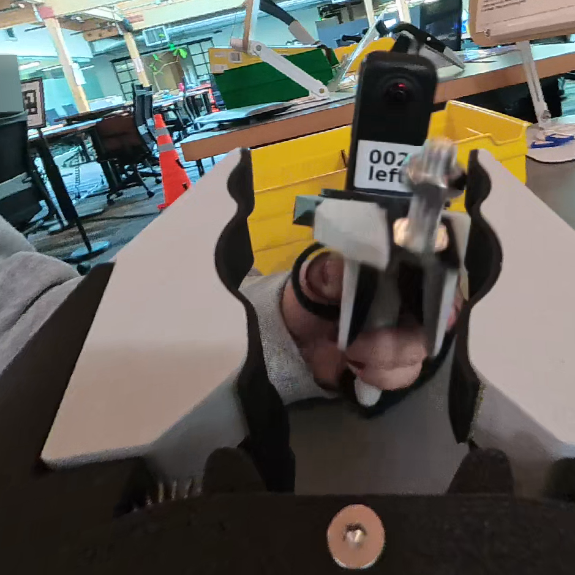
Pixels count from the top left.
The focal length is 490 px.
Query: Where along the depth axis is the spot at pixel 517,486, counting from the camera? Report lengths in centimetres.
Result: That's 7.1 centimetres.
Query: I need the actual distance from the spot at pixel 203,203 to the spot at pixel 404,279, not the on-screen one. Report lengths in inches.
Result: roughly 5.5 inches
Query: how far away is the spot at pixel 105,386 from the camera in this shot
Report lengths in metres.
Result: The camera is 0.078 metres from the spot at pixel 105,386.
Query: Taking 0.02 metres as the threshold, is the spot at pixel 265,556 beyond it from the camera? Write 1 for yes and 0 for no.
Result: 1
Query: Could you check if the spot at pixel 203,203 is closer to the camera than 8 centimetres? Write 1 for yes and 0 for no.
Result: 0
